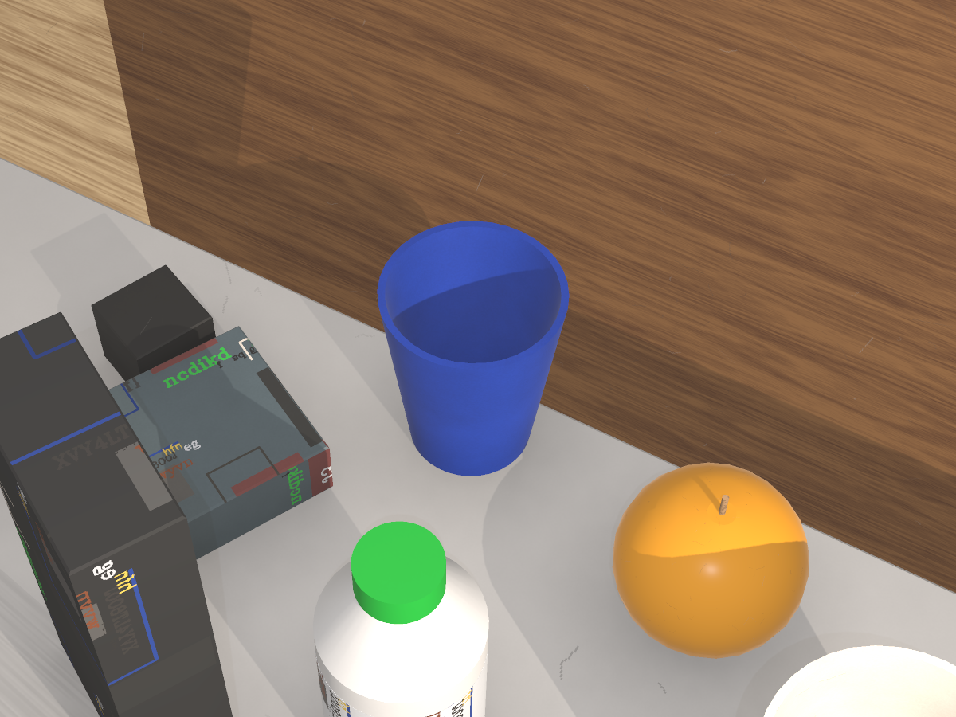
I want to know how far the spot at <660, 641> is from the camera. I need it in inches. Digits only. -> 24.9
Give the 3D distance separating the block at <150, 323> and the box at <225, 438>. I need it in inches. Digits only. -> 2.5
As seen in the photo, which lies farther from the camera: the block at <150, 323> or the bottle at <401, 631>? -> block
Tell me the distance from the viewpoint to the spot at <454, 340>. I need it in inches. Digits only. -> 28.0
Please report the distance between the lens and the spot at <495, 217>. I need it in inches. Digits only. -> 41.3
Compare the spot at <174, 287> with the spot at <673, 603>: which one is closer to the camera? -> spot at <673, 603>
